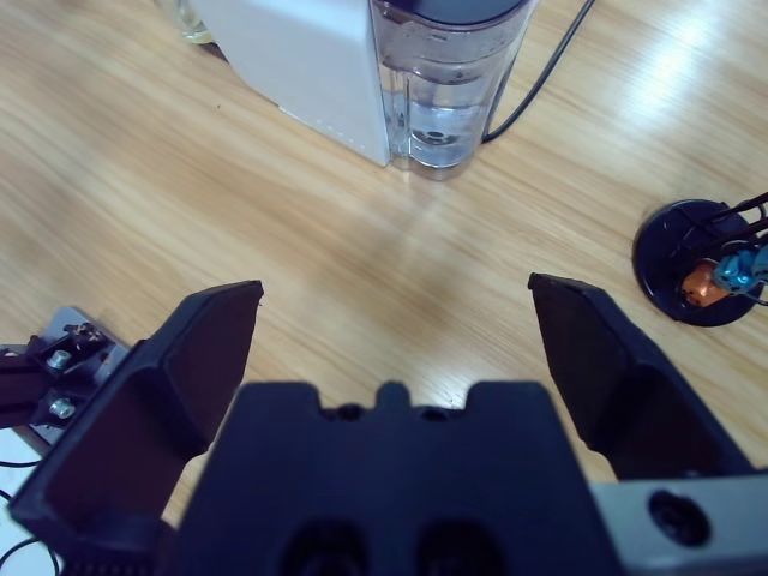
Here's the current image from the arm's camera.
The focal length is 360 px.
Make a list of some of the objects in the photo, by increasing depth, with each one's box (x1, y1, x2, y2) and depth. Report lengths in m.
- white coffee machine: [156, 0, 538, 178], 0.213 m
- black capsule holder stand: [632, 193, 768, 326], 0.300 m

